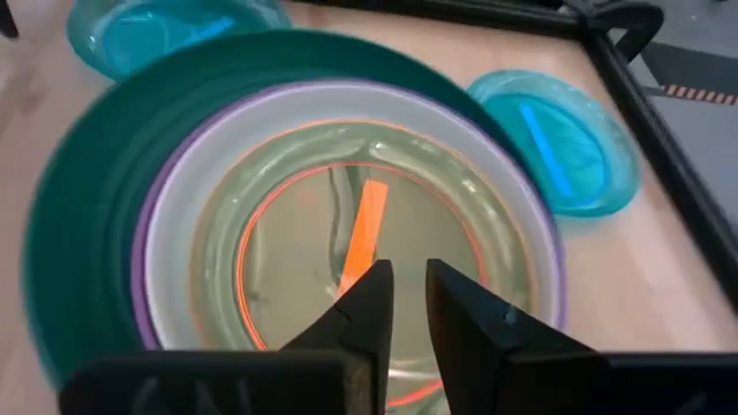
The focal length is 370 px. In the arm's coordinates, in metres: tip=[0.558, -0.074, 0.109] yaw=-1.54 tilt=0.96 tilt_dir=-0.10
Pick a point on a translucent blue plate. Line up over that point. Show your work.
Translucent blue plate: pixel (572, 142)
Going straight down, the gripper lands at: (352, 358)
Error right in the picture ≈ 0.190 m
Error up in the picture ≈ 0.188 m
Picture right, in the arm's axes = (cos(yaw), sin(yaw)) = (cos(-1.54), sin(-1.54)) = (0.031, -1.000)
Picture up, in the arm's axes = (-sin(yaw), cos(yaw)) = (1.000, 0.031)
Move = error right × picture right + error up × picture up = 0.190 × (0.031, -1.000) + 0.188 × (1.000, 0.031) = (0.194, -0.184) m
Target = tip + move = (0.558, -0.074) + (0.194, -0.184) = (0.752, -0.258) m
Length of the move = √(0.194² + (-0.184)²) = 0.267 m
Lined up already (within 0.02 m)? 0.267 ≥ 0.02, so no
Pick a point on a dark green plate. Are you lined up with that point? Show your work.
Dark green plate: pixel (123, 137)
Going straight down, the gripper lands at: (352, 358)
Error right in the picture ≈ -0.121 m
Error up in the picture ≈ 0.080 m
Picture right, in the arm's axes = (cos(yaw), sin(yaw)) = (cos(-1.54), sin(-1.54)) = (0.031, -1.000)
Picture up, in the arm's axes = (-sin(yaw), cos(yaw)) = (1.000, 0.031)
Move = error right × picture right + error up × picture up = -0.121 × (0.031, -1.000) + 0.080 × (1.000, 0.031) = (0.076, 0.123) m
Target = tip + move = (0.558, -0.074) + (0.076, 0.123) = (0.634, 0.049) m
Length of the move = √(0.076² + 0.123²) = 0.145 m
Lined up (within 0.02 m)? 0.145 ≥ 0.02, so no
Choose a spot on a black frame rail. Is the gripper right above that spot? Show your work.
Black frame rail: pixel (582, 24)
Going straight down, the gripper lands at: (352, 358)
Error right in the picture ≈ 0.240 m
Error up in the picture ≈ 0.351 m
Picture right, in the arm's axes = (cos(yaw), sin(yaw)) = (cos(-1.54), sin(-1.54)) = (0.031, -1.000)
Picture up, in the arm's axes = (-sin(yaw), cos(yaw)) = (1.000, 0.031)
Move = error right × picture right + error up × picture up = 0.240 × (0.031, -1.000) + 0.351 × (1.000, 0.031) = (0.358, -0.229) m
Target = tip + move = (0.558, -0.074) + (0.358, -0.229) = (0.916, -0.303) m
Length of the move = √(0.358² + (-0.229)²) = 0.425 m
Lined up (within 0.02 m)? 0.425 ≥ 0.02, so no
